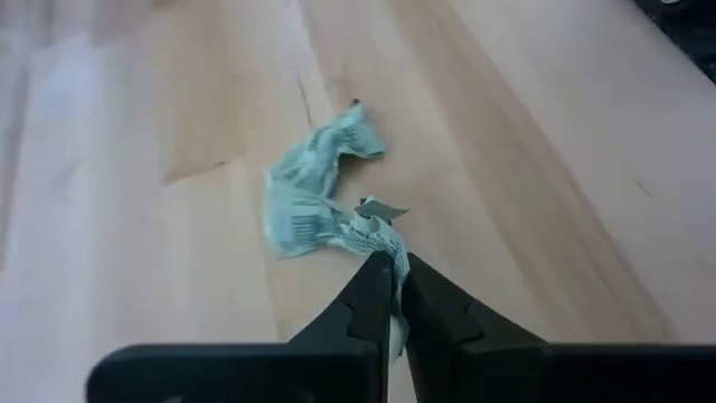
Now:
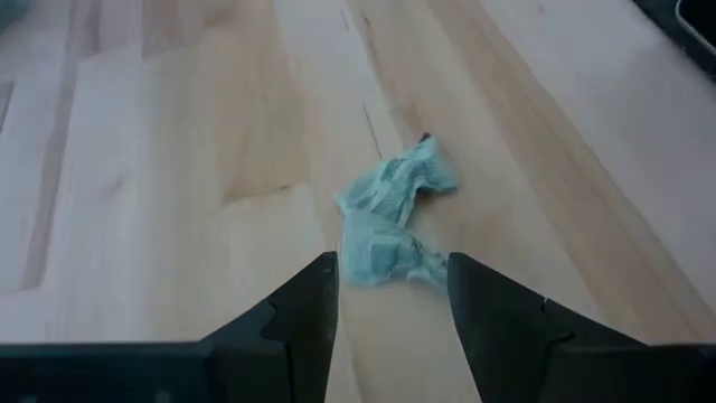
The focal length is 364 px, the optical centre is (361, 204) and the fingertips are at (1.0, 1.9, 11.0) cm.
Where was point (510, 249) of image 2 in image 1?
[433, 211]
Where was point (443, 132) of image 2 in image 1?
[375, 98]
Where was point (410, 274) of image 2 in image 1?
[330, 242]
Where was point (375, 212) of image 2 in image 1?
[302, 182]
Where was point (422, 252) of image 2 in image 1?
[338, 220]
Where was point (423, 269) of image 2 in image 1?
[339, 236]
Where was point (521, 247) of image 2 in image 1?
[444, 209]
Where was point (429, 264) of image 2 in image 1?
[342, 231]
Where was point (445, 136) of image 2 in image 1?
[377, 101]
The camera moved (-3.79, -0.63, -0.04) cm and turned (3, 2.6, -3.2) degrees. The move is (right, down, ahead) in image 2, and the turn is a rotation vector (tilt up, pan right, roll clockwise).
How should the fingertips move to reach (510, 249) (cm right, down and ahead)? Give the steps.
In image 1: (433, 211)
Lens distortion: small
With the camera's turn undone = (433, 211) rotated by (-3, -2.6, 3.2) degrees = (415, 233)
Parallax in x = 415 - 510 = -95 px
Pixels from centre = 415 - 361 = 54 px
Depth = (focal length * move right - pixels from centre * move ahead) / parallax = (364 * (-3.79) - 54 * (-0.04)) / (-95) = (-1379.56 - (-2.16)) / (-95) = -1377.4 / (-95) = 14.5 cm
Right of the camera = (x - centre x) * depth / focal length = (510 - 361) * 14.5 / 364 = 5.9 cm
Down from the camera = (y - centre y) * depth / focal length = (249 - 204) * 14.5 / 364 = 1.8 cm
From the fingertips = (right, down, depth) - fingertips = (5.9, 1.8, 14.5) - (1.0, 1.9, 11.0) = (4.9, -0.1, 3.5) cm
Would the fingertips close on that exact spot? no
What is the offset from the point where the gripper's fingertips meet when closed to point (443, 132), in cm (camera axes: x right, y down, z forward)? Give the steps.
In image 1: (375, 98)
Lens distortion: small
With the camera's turn undone = (375, 98) rotated by (-3, -2.6, 3.2) degrees = (364, 119)
Parallax in x = 364 - 443 = -79 px
Pixels from centre = 364 - 361 = 3 px
Depth = (focal length * move right - pixels from centre * move ahead) / parallax = (364 * (-3.79) - 3 * (-0.04)) / (-79) = (-1379.56 - (-0.12)) / (-79) = -1379.44 / (-79) = 17.5 cm
Right of the camera = (x - centre x) * depth / focal length = (443 - 361) * 17.5 / 364 = 3.9 cm
Down from the camera = (y - centre y) * depth / focal length = (132 - 204) * 17.5 / 364 = -3.5 cm
From the fingertips = (right, down, depth) - fingertips = (3.9, -3.5, 17.5) - (1.0, 1.9, 11.0) = (2.9, -5.4, 6.5) cm
Would the fingertips close on that exact spot? no
